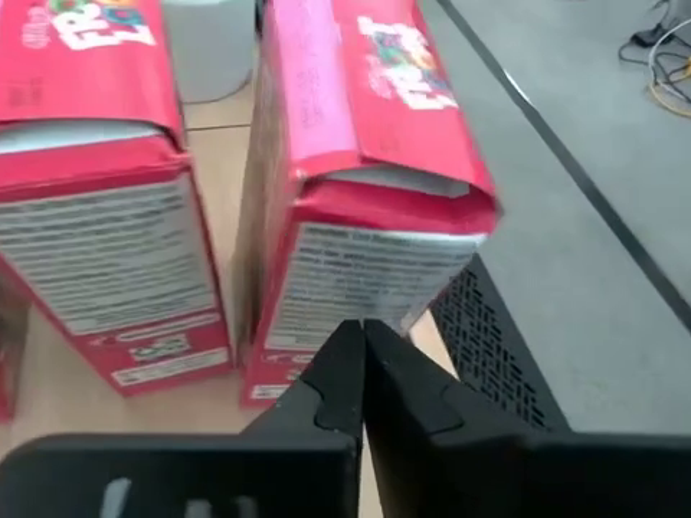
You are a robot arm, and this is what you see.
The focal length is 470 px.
Input: Distance from camera to point (x=665, y=266) minus distance to point (x=75, y=238): what is it?
(1) 2.5 m
(2) 1.6 m
Output: (2) 1.6 m
Input: I'd like the distance from the camera to point (x=635, y=138).
(1) 3.5 m
(2) 2.1 m
Output: (2) 2.1 m
Input: What's the camera depth reading for point (x=563, y=82)?
(1) 2.2 m
(2) 0.3 m
(3) 0.6 m
(4) 1.1 m
Output: (1) 2.2 m
Input: how far apart point (x=563, y=82) and point (x=665, y=266)
(1) 0.1 m
(2) 0.5 m
(3) 0.3 m
(4) 1.0 m
Output: (4) 1.0 m
Input: Tell me the distance between the camera and point (x=346, y=320). A rough figure will do.
Output: 0.1 m
Input: I want to know how far point (x=537, y=215) is from point (x=75, y=238).
(1) 1.7 m
(2) 0.4 m
(3) 0.9 m
Output: (1) 1.7 m
Input: Checking: how far is point (x=458, y=76) from point (x=346, y=320)?
(1) 2.2 m
(2) 1.2 m
Output: (1) 2.2 m
Input: point (x=537, y=215) or point (x=458, y=76) nearer to camera
(1) point (x=537, y=215)
(2) point (x=458, y=76)
Output: (1) point (x=537, y=215)
